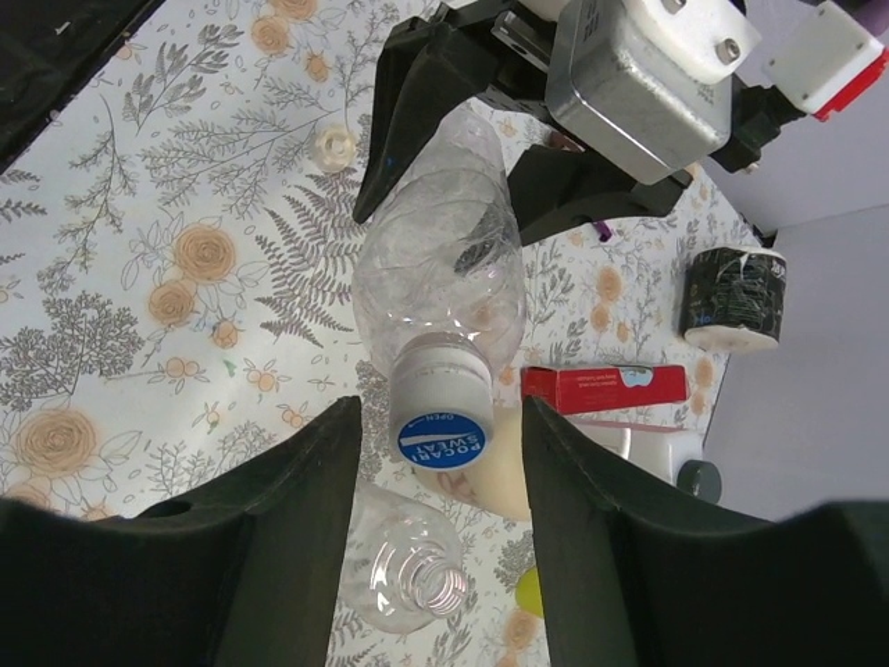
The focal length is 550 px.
Query: Which way should the red box at (609, 388) slide to reach the nearer side edge of the photo, right or left?
Result: right
Query: If the gripper and the black lid were listed in the camera's left-to-right order, would the black lid come first?
Result: no
Query: If the black lid were pushed farther away from the gripper in the camera view, which side of the gripper would it end up on, left or right?
Result: right
